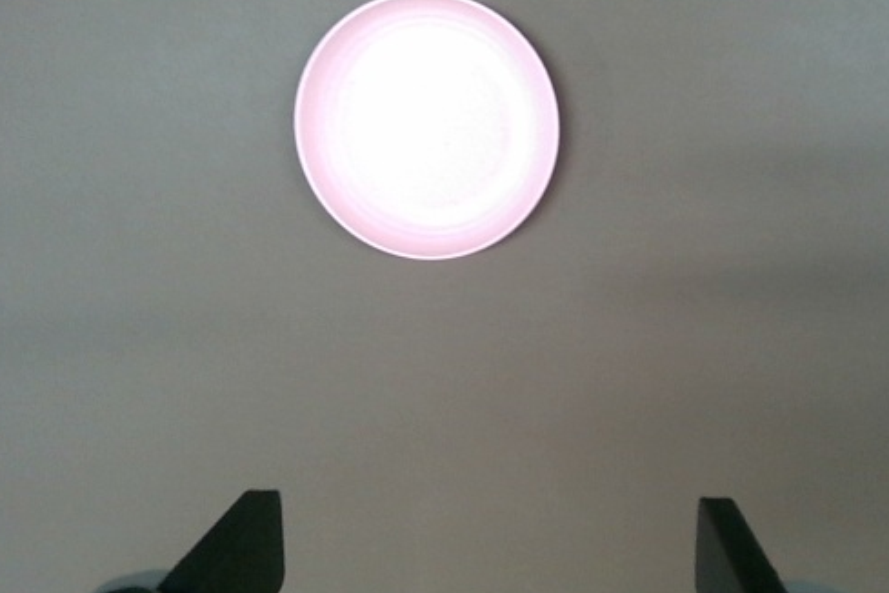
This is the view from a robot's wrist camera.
> Advance the TCP 0.3 meters along its approach direction: would it remain short of the pink plate at x=428, y=124?
Yes
> For alignment with the pink plate at x=428, y=124, how should the TCP move sideways and vertically in the tool frame? Tell me briefly.
I'd say 0.073 meters left and 0.142 meters up.
